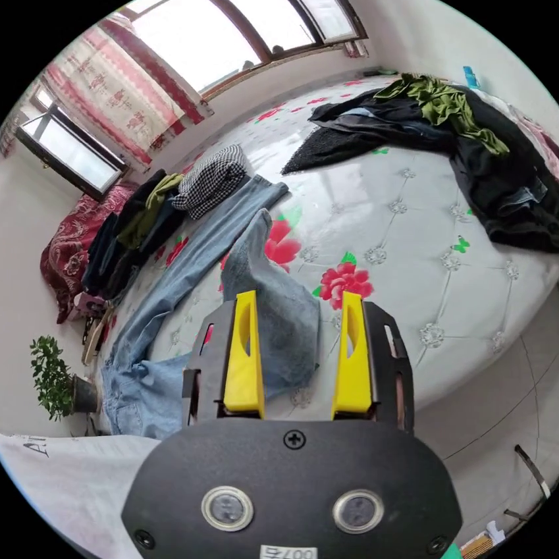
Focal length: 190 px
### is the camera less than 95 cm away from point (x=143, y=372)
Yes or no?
Yes.

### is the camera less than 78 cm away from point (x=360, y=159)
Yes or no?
Yes.

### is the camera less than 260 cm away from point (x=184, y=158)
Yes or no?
Yes.

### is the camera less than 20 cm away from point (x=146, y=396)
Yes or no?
No.

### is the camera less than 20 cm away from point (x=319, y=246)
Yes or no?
No.

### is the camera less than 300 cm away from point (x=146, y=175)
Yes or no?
Yes.

